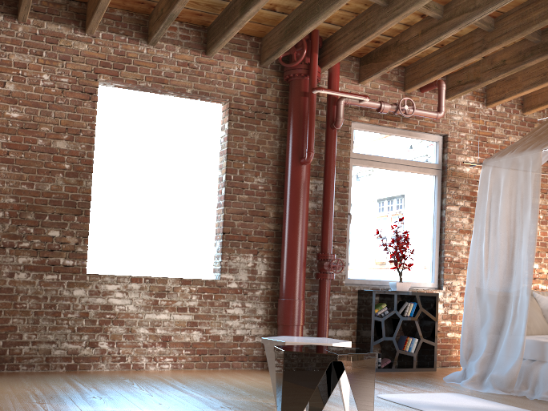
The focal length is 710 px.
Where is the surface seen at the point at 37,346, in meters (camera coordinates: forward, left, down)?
(6.21, 2.08, 1.25)

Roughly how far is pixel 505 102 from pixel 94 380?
582 centimetres

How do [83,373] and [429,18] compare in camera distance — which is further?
[429,18]

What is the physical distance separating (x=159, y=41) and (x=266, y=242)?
2.23m

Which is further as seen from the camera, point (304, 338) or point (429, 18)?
point (429, 18)

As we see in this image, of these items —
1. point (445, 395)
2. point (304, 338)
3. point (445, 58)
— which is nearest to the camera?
point (304, 338)

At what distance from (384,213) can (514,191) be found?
186cm

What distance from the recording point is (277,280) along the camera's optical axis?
7.21m

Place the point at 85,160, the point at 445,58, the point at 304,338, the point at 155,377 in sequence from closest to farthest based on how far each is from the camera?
1. the point at 304,338
2. the point at 155,377
3. the point at 85,160
4. the point at 445,58

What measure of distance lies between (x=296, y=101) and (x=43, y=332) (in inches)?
129

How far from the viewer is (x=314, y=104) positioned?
276 inches

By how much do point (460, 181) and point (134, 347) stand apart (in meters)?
4.19

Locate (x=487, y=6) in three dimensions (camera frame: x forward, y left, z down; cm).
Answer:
(594, -177, -165)

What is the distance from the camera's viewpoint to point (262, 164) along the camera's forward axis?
7.25 m

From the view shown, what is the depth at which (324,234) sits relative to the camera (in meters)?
7.21

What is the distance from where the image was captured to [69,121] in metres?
6.50

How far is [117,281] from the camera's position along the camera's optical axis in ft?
21.5

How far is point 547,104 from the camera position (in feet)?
27.5

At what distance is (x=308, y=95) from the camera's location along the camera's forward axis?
23.1ft

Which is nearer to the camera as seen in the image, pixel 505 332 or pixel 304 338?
pixel 304 338

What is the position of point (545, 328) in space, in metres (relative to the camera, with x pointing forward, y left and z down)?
(6.47, -2.53, 1.14)

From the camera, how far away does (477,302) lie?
6531 millimetres

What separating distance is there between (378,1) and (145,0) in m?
2.11
